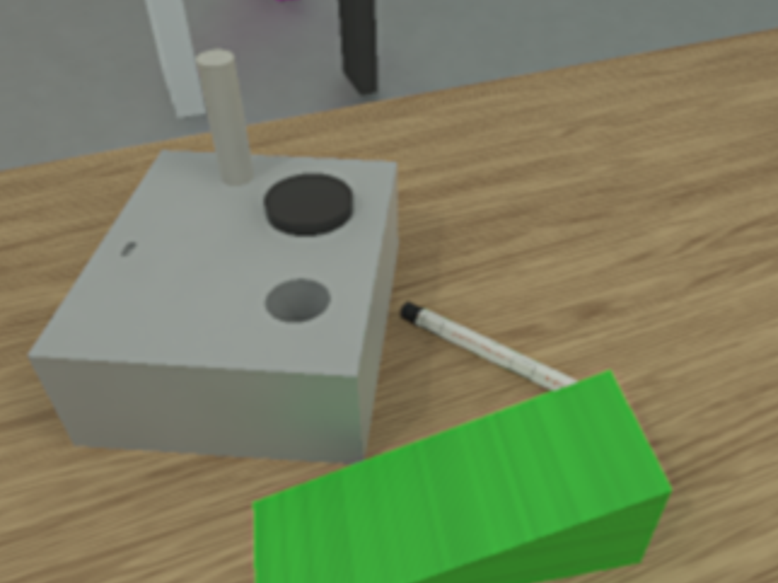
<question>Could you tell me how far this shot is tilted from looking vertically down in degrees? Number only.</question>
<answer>48</answer>
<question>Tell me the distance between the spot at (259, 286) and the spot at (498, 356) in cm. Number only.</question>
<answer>12.6</answer>
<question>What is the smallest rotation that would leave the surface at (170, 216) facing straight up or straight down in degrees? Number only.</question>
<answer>0</answer>
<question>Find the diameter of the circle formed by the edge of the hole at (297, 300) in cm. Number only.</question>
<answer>2.9</answer>
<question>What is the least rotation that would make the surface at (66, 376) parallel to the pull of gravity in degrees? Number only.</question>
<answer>0</answer>
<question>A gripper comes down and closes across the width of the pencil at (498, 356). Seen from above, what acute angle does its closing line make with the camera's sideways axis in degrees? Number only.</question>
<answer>53</answer>
